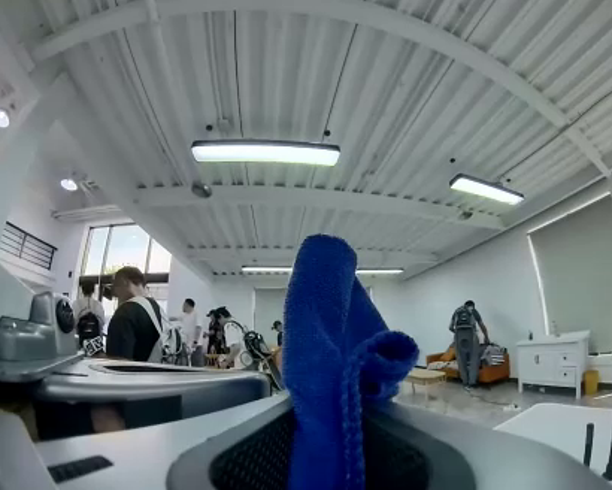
Prompt: The blue cloth at x=326, y=414 and the point at x=290, y=169: which is further from the camera?
Response: the point at x=290, y=169

Prompt: Compare the depth of the point at x=493, y=163 and the point at x=476, y=386. Which is farther?
Response: the point at x=476, y=386

Prompt: what depth is the point at x=453, y=165 at
Measure in feet.
Response: roughly 7 ft

